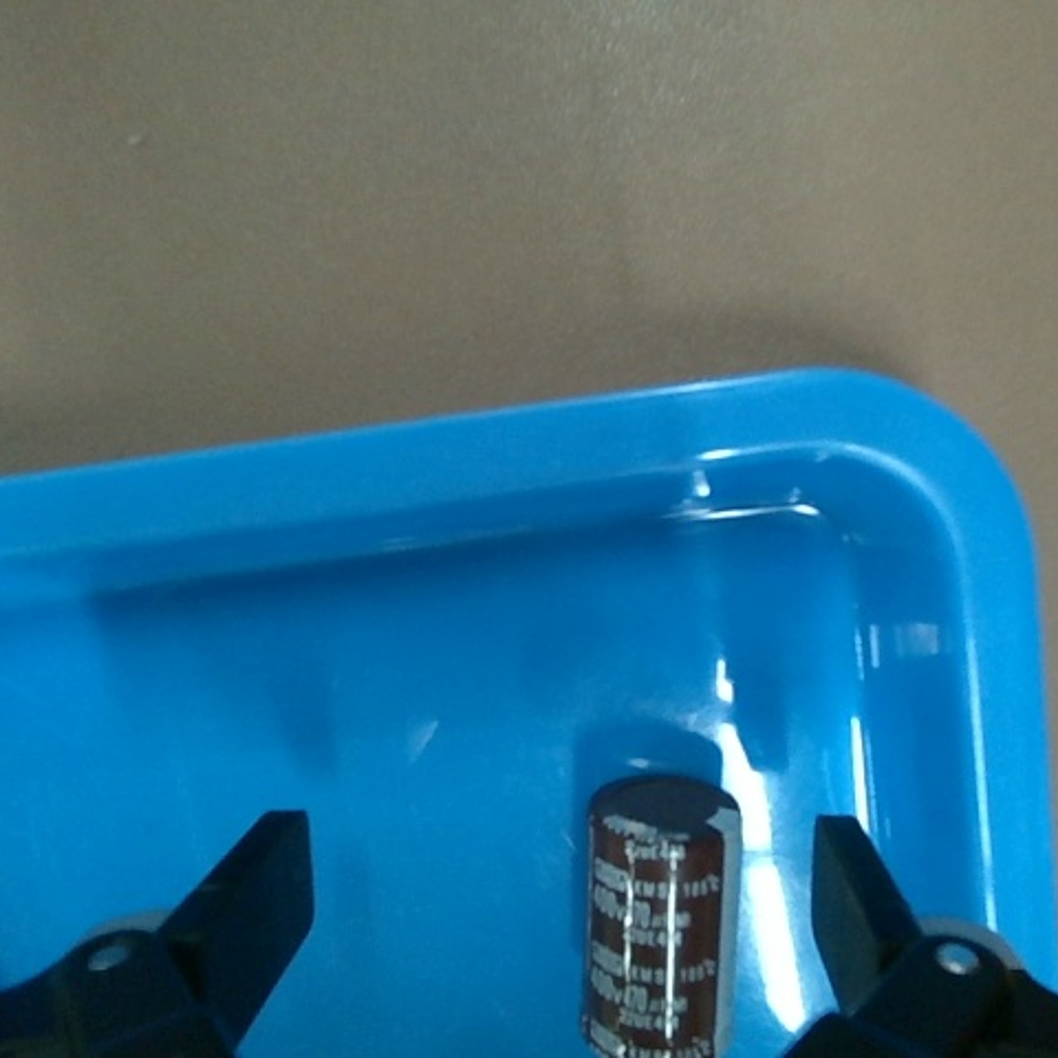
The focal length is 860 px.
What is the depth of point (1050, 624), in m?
0.173
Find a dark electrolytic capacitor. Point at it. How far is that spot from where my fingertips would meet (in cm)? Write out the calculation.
Where the fingertips would meet: at (561, 861), depth ≈ 16.4 cm
Dark electrolytic capacitor: at (664, 832), depth ≈ 15.1 cm
Ahead = object depth − fingertip depth = 15.1 − 16.4 = -1.3 cm
Right of the fingertips ≈ 1.9 cm
Down from the fingertips ≈ -1.0 cm
Total distance = √(ahead² + right² + down²) = √((-1.3)² + 1.9² + (-1.0)²) = 2.5 cm
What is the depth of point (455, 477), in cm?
13.8
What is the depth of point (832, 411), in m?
0.136
